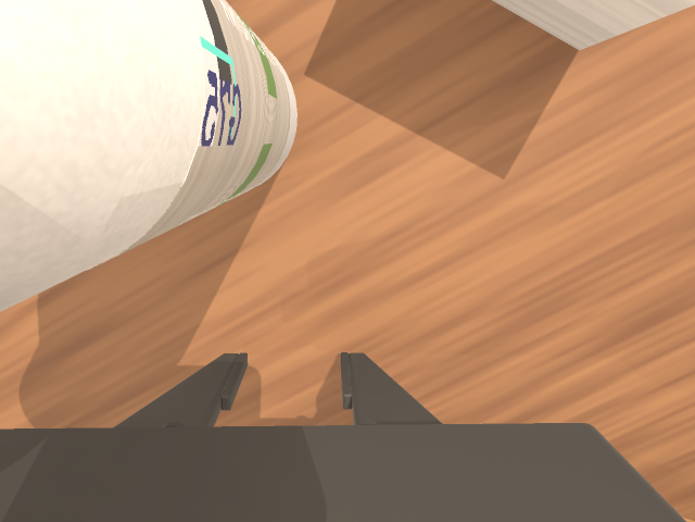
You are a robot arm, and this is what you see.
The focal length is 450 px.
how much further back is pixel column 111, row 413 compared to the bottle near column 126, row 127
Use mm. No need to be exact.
113
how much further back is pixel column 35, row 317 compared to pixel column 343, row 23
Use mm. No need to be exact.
21
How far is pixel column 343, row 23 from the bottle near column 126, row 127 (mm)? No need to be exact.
99
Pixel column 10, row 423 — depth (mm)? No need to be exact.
145
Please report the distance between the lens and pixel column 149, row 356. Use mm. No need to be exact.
139
